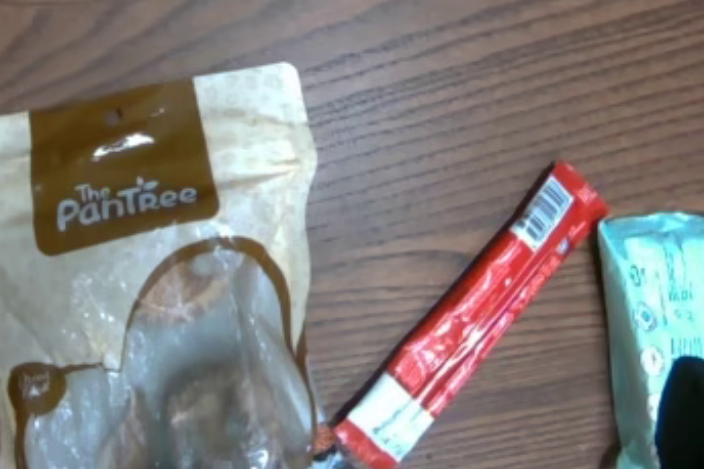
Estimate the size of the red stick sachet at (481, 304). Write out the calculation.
Actual size ≈ 15.7 cm
Opposite edges: (357, 456), (583, 181)
Apparent size = √((583 - 357)² + (456 - 181)²) = 356 px
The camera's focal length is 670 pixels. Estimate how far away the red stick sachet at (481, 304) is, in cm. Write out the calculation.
Distance from the camera = focal length · actual size / apparent size = 670 · 15.7 / 356 = 29.5 cm
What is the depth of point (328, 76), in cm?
29.8
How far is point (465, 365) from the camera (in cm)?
28.7
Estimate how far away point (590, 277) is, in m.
0.309
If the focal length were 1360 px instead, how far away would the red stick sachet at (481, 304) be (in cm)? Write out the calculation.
Distance from the camera = focal length · actual size / apparent size = 1360 · 15.7 / 356 = 60.0 cm
